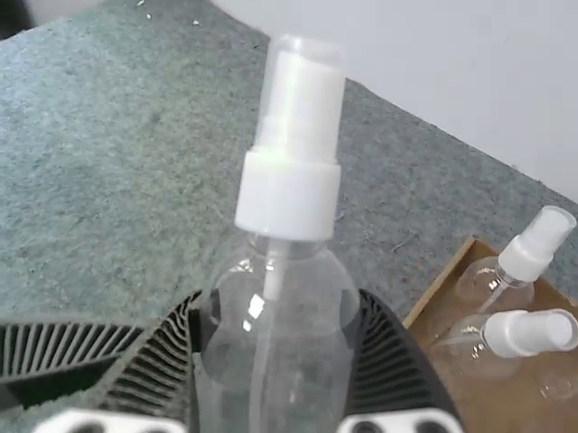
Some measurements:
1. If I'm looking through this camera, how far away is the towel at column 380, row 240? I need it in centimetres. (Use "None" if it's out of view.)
None
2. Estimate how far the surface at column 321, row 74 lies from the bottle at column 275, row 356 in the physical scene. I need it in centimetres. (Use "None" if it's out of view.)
7.1 cm.
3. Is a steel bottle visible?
No.
